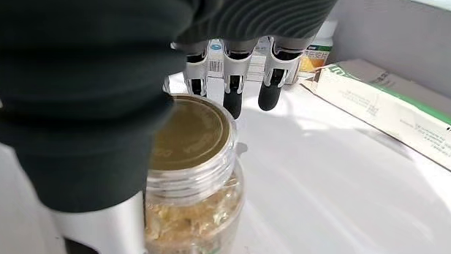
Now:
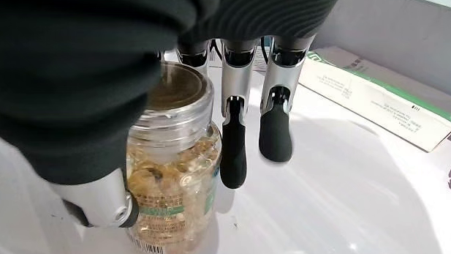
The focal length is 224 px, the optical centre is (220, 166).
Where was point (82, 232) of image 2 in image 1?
out of view
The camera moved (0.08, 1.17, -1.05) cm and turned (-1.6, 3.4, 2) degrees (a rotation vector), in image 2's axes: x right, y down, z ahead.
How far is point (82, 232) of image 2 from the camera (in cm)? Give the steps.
In image 1: out of view, so can't triangulate
Estimated depth: about 14.1 cm
